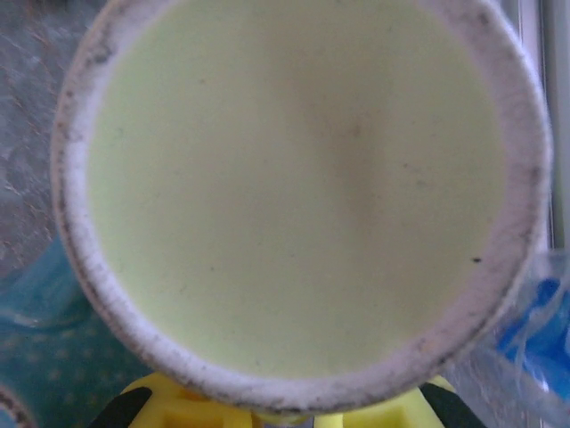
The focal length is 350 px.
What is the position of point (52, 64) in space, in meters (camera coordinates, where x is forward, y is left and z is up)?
(0.170, 0.112, 0.074)

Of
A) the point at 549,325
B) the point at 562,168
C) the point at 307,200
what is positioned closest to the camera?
the point at 307,200

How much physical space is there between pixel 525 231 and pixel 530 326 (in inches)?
5.17

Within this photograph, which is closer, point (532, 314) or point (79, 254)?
point (79, 254)

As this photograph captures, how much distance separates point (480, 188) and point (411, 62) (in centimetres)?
1.7

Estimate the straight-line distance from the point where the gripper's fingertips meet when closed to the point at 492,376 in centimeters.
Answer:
12.6

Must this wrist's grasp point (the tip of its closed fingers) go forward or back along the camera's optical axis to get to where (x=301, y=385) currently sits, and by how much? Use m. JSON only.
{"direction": "back", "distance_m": 0.048}

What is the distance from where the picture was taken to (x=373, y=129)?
4.2 cm

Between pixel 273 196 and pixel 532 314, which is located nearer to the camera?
pixel 273 196

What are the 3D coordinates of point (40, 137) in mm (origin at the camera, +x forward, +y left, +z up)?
(171, 118, 38)

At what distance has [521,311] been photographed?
0.482ft

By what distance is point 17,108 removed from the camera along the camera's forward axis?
0.562 ft

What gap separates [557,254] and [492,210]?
159 millimetres

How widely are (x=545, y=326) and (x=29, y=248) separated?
233mm

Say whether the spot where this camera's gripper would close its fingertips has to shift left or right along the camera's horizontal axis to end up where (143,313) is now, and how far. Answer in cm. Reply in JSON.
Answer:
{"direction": "left", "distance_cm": 1.8}

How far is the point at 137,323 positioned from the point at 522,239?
4.7 cm

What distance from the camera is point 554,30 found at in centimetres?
15.9

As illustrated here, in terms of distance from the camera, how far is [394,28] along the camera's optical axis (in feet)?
0.134

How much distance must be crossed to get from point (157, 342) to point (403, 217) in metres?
0.034

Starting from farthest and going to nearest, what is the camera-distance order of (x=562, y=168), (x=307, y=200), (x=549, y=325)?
(x=562, y=168), (x=549, y=325), (x=307, y=200)

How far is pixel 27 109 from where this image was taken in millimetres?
171

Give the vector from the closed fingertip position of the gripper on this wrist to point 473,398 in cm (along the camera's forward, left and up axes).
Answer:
(6.9, -8.9, -5.1)

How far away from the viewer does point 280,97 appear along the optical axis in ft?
0.140

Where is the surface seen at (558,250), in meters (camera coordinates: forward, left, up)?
(0.160, -0.129, -0.016)

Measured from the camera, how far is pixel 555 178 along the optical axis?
160mm

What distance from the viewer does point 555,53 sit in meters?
0.159

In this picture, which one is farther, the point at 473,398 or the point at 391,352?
the point at 473,398
